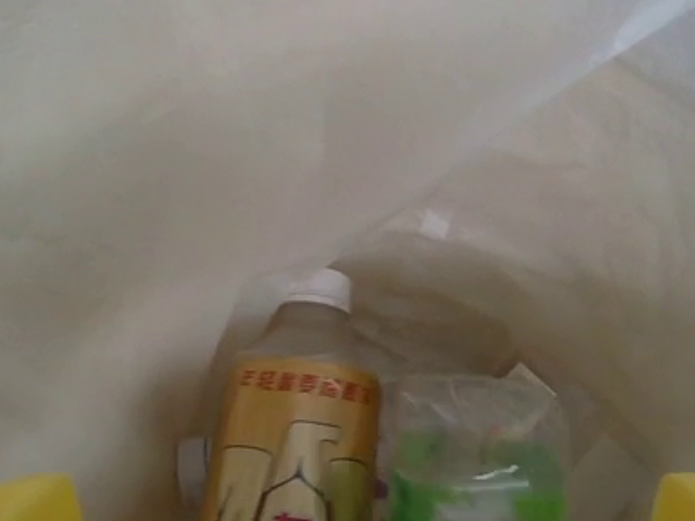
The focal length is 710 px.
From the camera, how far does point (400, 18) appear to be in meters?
0.190

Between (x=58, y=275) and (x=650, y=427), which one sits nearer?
(x=58, y=275)

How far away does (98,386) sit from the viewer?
0.792 ft

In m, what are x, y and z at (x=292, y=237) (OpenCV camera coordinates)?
(-0.020, -0.008, 0.264)

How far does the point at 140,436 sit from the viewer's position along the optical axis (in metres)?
0.283

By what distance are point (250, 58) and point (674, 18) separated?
0.107 meters

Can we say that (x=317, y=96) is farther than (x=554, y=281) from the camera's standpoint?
No

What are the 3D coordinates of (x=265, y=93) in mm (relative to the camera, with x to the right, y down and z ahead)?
(-23, -48, 203)

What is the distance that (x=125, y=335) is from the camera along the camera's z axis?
0.245 meters

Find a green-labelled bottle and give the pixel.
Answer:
[475,520]

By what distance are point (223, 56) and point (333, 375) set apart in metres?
0.133

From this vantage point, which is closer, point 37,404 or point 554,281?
point 37,404

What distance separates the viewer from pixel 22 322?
0.619 feet

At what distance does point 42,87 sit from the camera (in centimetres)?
15.6

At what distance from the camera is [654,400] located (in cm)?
28.4

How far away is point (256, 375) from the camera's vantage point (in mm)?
277

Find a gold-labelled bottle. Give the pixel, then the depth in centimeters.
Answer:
[285,512], 25.8 centimeters

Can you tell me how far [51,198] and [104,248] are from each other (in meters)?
0.033

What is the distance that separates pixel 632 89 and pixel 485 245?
0.105 meters
